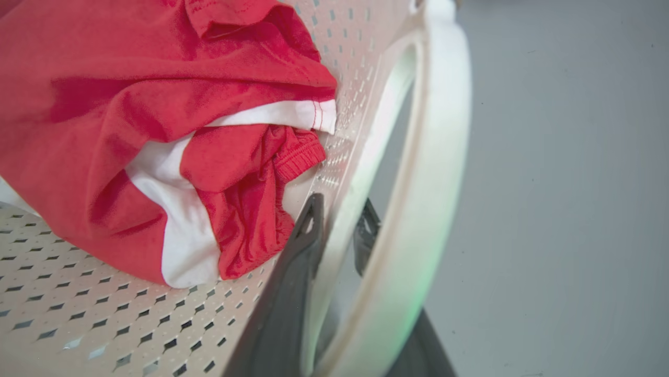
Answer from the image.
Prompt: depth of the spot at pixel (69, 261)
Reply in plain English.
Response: 161 millimeters from the camera.

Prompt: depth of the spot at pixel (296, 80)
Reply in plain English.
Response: 187 millimeters from the camera.

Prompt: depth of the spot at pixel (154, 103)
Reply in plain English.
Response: 156 millimeters from the camera.

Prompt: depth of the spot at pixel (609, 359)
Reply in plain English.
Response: 273 millimeters from the camera.

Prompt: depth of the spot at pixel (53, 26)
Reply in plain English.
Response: 132 millimeters from the camera.

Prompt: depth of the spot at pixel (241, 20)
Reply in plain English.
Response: 168 millimeters from the camera.

